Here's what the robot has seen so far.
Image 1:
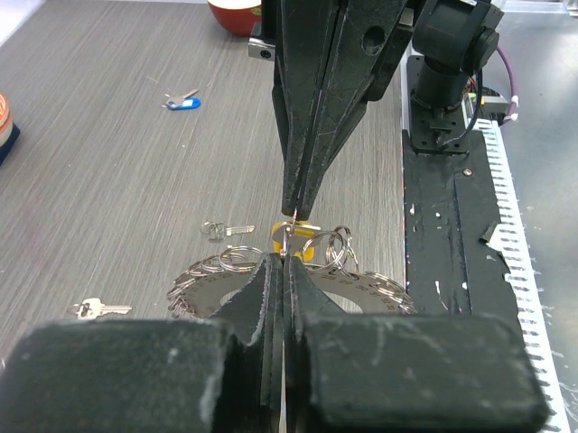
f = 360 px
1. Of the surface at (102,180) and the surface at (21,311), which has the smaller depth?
surface at (21,311)
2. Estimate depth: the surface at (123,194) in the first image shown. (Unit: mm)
436
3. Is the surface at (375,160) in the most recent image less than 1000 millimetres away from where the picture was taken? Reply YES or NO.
YES.
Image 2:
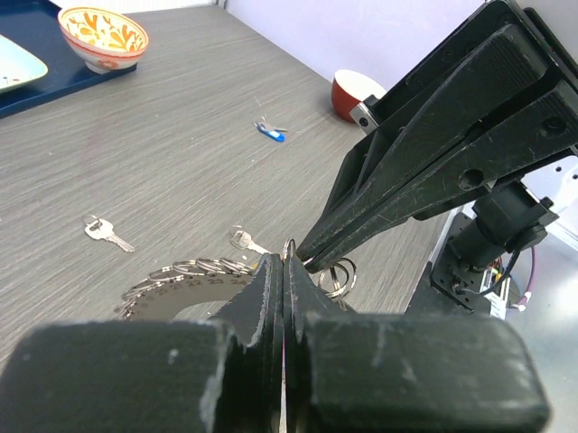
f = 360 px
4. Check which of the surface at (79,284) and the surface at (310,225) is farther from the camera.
surface at (310,225)
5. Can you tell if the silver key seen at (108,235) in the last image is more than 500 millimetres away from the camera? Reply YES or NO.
NO.
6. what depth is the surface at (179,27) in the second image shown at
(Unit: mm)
700
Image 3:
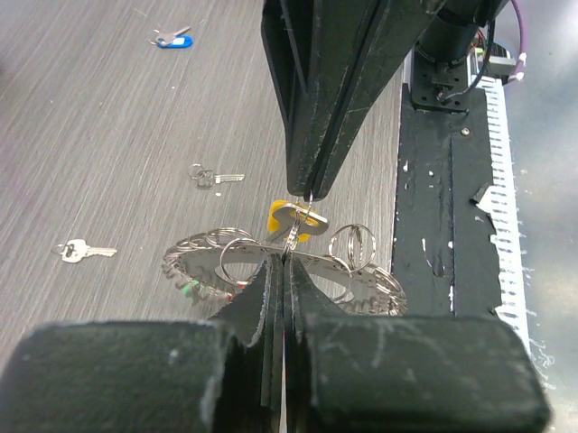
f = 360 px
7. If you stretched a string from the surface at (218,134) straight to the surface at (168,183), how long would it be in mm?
84
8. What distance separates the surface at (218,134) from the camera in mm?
418
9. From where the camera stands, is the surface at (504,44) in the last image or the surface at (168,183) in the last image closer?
surface at (168,183) in the last image
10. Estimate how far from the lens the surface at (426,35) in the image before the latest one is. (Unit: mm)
684
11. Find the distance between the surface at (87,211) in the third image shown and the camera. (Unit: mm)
373
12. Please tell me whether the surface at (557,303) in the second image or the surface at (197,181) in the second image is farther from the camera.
surface at (557,303) in the second image
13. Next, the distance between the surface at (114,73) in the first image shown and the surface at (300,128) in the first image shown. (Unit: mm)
552
